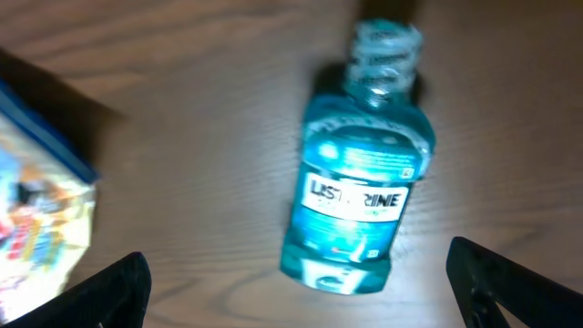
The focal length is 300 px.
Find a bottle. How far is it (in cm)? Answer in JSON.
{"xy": [367, 136], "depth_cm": 14.6}
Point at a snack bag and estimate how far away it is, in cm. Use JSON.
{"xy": [47, 179], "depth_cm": 17.7}
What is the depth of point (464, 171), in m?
0.188
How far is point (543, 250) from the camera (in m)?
0.206
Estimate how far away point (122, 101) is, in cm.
20.1
